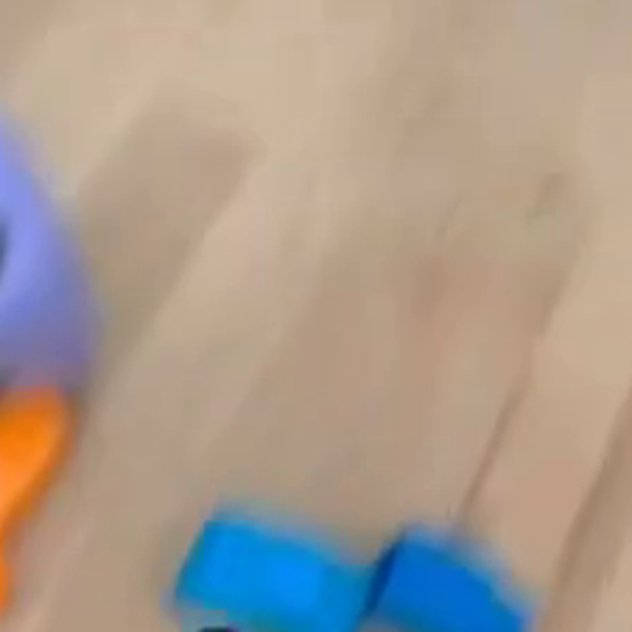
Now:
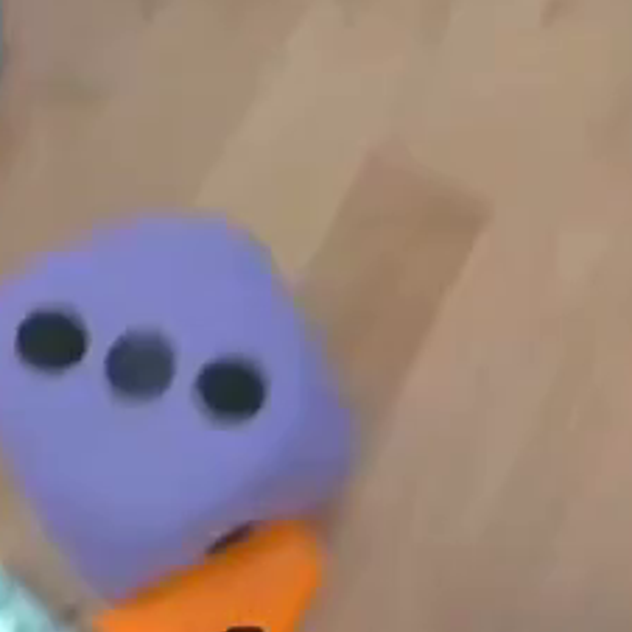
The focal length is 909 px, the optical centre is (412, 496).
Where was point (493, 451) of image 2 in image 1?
[242, 358]
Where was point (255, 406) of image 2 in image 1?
[2, 269]
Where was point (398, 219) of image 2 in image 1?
[175, 150]
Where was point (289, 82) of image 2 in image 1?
[84, 17]
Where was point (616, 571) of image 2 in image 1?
[343, 470]
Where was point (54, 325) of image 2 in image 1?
out of view
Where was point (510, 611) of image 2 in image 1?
[244, 495]
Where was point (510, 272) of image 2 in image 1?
[273, 208]
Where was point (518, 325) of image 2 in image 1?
[276, 254]
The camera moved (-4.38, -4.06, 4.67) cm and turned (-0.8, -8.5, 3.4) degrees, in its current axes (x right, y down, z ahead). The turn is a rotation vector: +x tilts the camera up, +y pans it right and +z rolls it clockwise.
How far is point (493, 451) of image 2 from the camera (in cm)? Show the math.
In image 1: (242, 358)
Lens distortion: small
With the camera's turn undone = (242, 358) rotated by (0.8, 8.5, -3.4) degrees = (370, 354)
Parallax in x = 370 - 493 = -123 px
Pixels from centre = 370 - 412 = -42 px
Depth = (focal length · move right - pixels from centre · move ahead) / parallax = (909 · (-4.38) - (-42) · 4.67) / (-123) = (-3981.42 - (-196.14)) / (-123) = -3785.28 / (-123) = 30.8 cm
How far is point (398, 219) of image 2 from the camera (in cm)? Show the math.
In image 1: (175, 150)
Lens distortion: small
With the camera's turn undone = (175, 150) rotated by (0.8, 8.5, -3.4) degrees = (294, 156)
Parallax in x = 294 - 398 = -104 px
Pixels from centre = 294 - 412 = -118 px
Depth = (focal length · move right - pixels from centre · move ahead) / parallax = (909 · (-4.38) - (-118) · 4.67) / (-104) = (-3981.42 - (-551.06)) / (-104) = -3430.36 / (-104) = 33.0 cm
